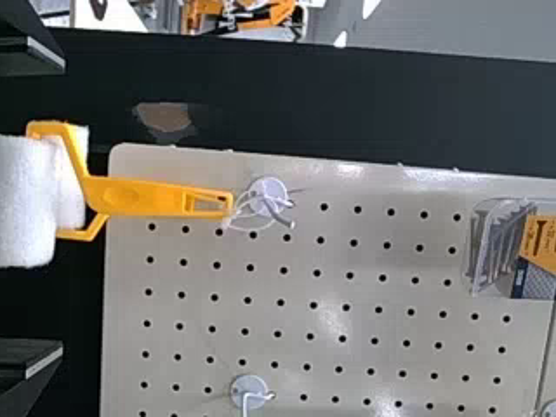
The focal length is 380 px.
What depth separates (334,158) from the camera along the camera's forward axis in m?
0.34

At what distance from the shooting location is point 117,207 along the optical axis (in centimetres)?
23.1

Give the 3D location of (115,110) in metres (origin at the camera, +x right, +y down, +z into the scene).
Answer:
(-0.145, -0.088, 0.323)

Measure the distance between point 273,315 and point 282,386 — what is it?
0.223 ft

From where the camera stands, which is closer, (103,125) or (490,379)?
(103,125)

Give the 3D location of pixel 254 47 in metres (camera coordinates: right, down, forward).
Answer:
(-0.021, -0.142, 0.329)

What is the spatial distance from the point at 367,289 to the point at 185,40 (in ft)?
0.89

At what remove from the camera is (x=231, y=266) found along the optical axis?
326 millimetres

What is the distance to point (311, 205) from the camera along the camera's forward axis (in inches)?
12.87

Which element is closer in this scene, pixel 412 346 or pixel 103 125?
pixel 103 125

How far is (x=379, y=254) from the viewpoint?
337mm

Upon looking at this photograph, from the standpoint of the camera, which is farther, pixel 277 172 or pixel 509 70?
pixel 509 70

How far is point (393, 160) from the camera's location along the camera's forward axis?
0.35 meters

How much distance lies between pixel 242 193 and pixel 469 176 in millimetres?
198

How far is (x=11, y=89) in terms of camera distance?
0.31 m

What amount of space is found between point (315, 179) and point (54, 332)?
0.28m

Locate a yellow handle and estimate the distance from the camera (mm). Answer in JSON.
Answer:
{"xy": [152, 198], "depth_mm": 230}

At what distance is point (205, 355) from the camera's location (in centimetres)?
33.2
